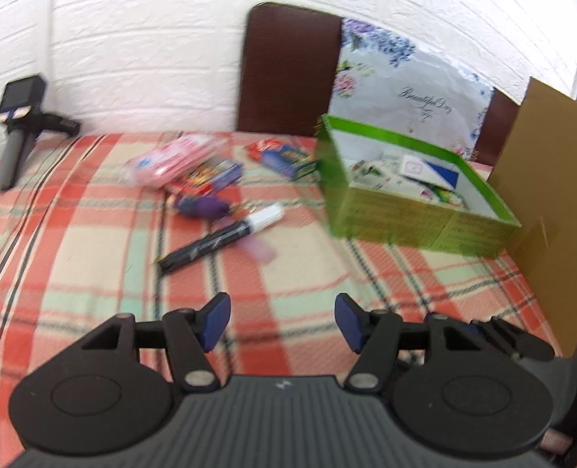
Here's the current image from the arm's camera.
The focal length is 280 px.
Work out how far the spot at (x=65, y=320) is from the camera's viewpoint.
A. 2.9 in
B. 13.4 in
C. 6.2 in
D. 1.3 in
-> C.
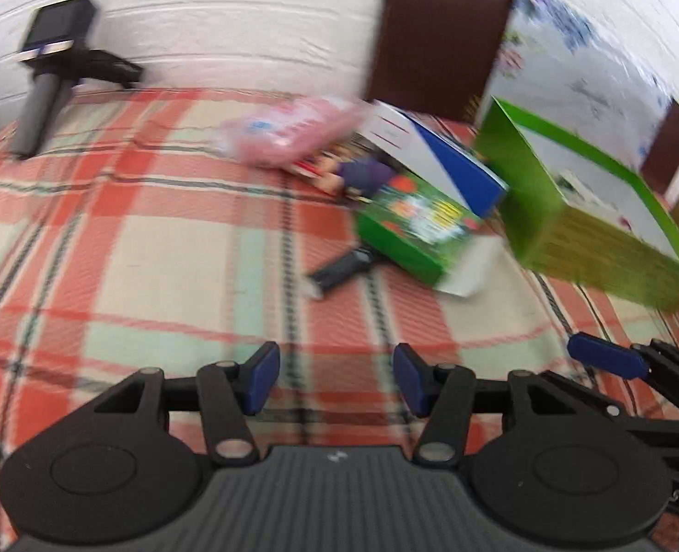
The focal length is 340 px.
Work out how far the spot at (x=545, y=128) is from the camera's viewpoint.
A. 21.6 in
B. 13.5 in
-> B.
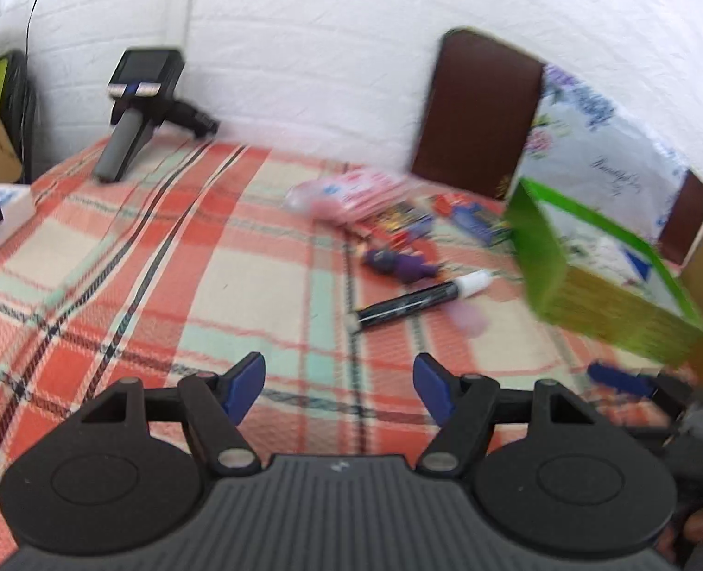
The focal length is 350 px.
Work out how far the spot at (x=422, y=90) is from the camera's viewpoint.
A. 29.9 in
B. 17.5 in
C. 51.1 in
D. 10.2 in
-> B.
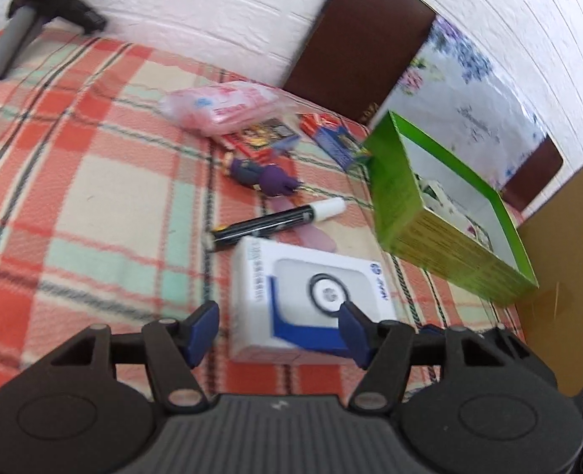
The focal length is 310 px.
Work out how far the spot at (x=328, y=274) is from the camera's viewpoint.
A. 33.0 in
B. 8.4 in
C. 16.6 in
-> B.
